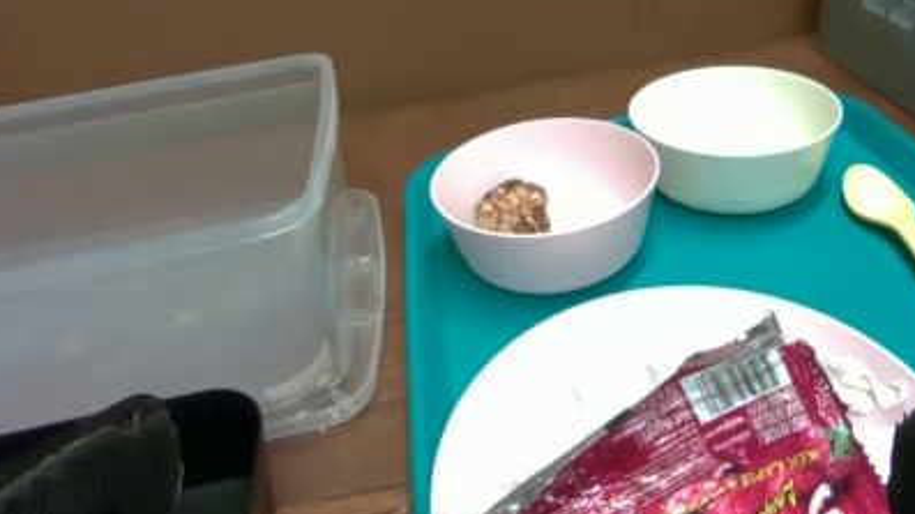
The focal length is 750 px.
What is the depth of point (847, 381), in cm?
28.5
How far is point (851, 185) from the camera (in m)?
0.41
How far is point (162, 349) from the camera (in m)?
0.29
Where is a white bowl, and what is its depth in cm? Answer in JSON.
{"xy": [736, 123], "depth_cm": 47.5}
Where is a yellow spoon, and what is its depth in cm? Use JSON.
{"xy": [874, 197], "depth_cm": 39.4}
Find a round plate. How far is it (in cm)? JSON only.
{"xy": [588, 363], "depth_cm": 30.9}
